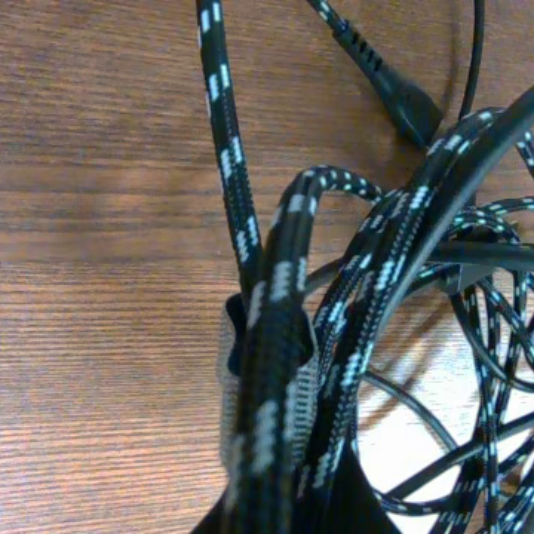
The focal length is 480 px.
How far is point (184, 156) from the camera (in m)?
0.154
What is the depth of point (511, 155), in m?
0.194
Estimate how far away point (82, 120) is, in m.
0.144
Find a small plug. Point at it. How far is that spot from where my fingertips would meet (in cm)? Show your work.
Where the fingertips would meet: at (306, 438), depth ≈ 9.5 cm
Small plug: at (414, 110), depth ≈ 17.4 cm
Ahead = object depth − fingertip depth = 17.4 − 9.5 = 7.9 cm
Right of the fingertips ≈ 3.8 cm
Down from the fingertips ≈ -9.1 cm
Total distance = √(ahead² + right² + down²) = √(7.9² + 3.8² + (-9.1)²) = 12.6 cm
